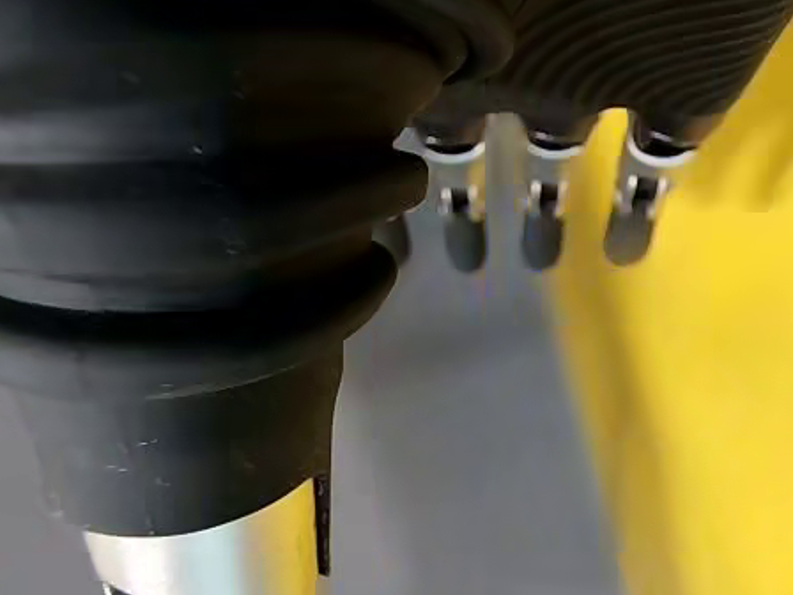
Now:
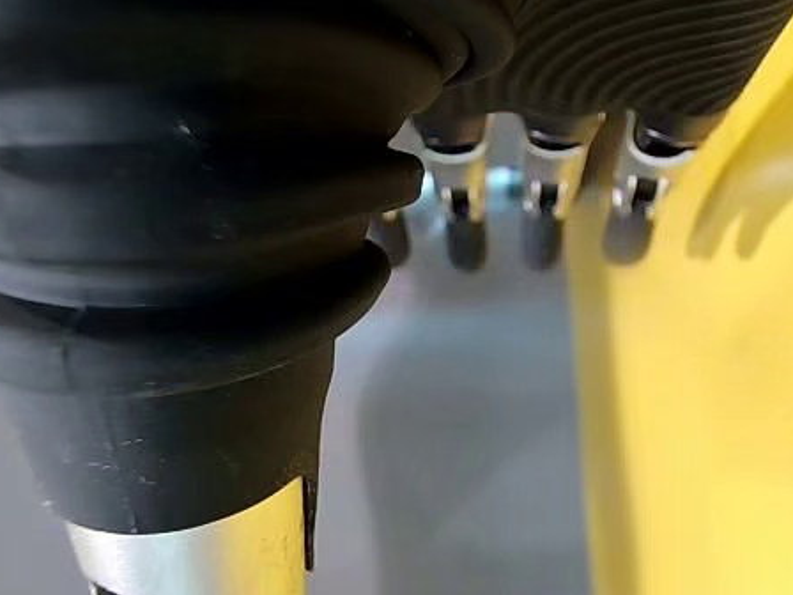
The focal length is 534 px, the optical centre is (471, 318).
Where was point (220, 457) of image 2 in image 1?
on the gripper
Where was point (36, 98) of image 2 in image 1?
on the gripper
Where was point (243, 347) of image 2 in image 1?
on the gripper
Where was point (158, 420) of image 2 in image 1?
on the gripper
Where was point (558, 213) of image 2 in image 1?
on the gripper
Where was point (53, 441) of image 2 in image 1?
on the gripper
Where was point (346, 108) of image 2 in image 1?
on the gripper
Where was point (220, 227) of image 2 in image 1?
on the gripper
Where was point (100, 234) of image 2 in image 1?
on the gripper
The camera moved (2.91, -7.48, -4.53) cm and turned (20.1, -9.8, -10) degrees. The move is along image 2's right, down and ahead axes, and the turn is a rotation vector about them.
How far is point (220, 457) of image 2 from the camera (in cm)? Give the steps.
Same point in image 1: it moves with the camera, so can't triangulate
Estimated depth ≈ 6.7 cm
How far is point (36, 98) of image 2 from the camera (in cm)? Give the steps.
Same point in image 1: it moves with the camera, so can't triangulate
Estimated depth ≈ 3.8 cm
